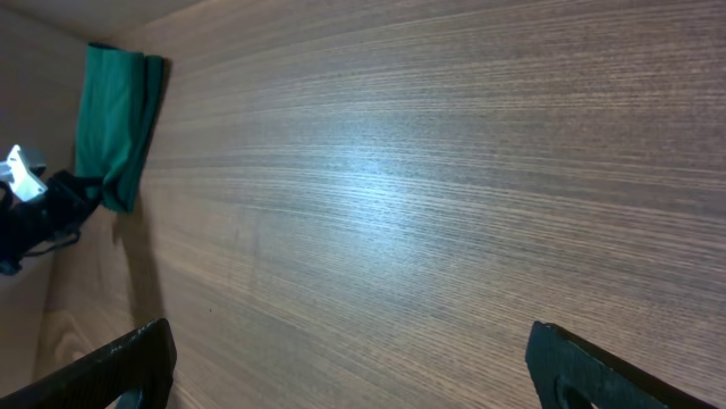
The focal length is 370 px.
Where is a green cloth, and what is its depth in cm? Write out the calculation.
Position in the image: (125, 74)
Edges: (106, 205), (126, 51)
Span in pixels = √((126 − 106)² + (205 − 51)²) = 155 px
Actual span ≈ 23.9 cm
Distance = focal length × actual span / span in pixels = 370 × 23.9 / 155 = 57.1 cm
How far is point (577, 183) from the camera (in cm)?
22.5
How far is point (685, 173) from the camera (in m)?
0.196
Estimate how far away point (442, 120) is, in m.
0.284
